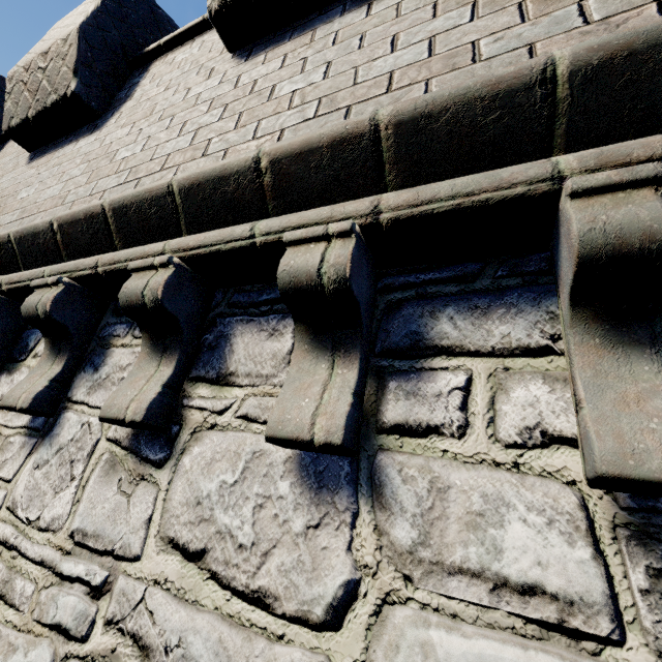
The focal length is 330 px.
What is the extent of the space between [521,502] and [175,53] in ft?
14.8

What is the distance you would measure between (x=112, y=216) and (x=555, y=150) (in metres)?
2.38

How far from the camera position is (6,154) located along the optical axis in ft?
14.3

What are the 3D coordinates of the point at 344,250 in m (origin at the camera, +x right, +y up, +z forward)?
(0.05, 0.30, 1.25)

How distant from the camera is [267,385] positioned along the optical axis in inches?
60.0

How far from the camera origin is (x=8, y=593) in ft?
5.19

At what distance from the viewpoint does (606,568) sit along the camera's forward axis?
849 millimetres

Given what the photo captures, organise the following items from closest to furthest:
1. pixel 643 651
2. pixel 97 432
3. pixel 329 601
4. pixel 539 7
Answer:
pixel 643 651
pixel 329 601
pixel 539 7
pixel 97 432

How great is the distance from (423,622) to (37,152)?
5.33 meters

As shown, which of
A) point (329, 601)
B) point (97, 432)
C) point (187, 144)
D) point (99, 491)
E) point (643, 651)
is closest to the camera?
point (643, 651)

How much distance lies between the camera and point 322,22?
7.13 feet

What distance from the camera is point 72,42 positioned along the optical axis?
315cm

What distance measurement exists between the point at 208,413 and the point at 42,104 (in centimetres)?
390

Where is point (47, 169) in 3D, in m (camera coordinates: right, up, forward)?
(-2.79, 1.59, 3.25)

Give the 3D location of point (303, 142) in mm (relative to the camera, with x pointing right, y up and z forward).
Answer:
(-125, 859, 1507)

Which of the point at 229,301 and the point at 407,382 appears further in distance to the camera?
the point at 229,301

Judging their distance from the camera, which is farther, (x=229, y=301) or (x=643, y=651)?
(x=229, y=301)

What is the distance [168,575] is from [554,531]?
1.38 meters

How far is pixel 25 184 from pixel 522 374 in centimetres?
461

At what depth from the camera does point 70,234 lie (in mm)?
2316

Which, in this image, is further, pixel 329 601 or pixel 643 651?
pixel 329 601

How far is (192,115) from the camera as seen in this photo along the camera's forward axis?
92.5 inches

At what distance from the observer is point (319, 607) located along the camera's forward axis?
106 centimetres
